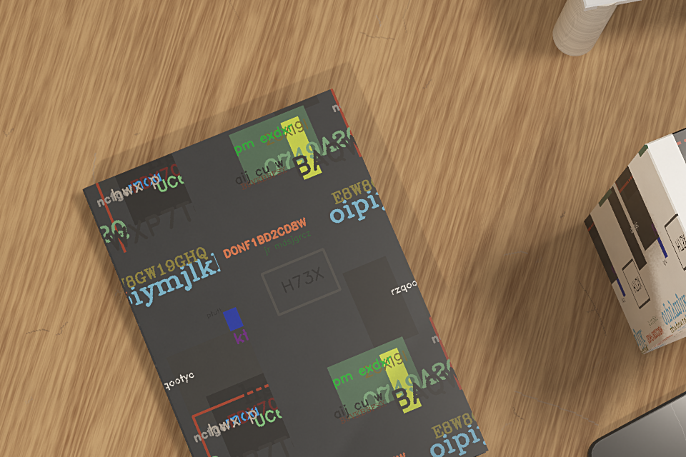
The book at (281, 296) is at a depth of 1.25 metres.
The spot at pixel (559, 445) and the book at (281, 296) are 0.17 metres apart.
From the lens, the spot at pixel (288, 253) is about 1.25 metres away.
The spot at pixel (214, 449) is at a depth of 1.23 metres.
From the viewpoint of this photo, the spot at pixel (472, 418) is 1.24 metres away.
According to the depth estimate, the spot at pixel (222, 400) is 1.24 metres from the camera.
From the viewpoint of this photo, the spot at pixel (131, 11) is 1.29 metres away.
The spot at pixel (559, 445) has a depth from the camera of 1.26 metres.
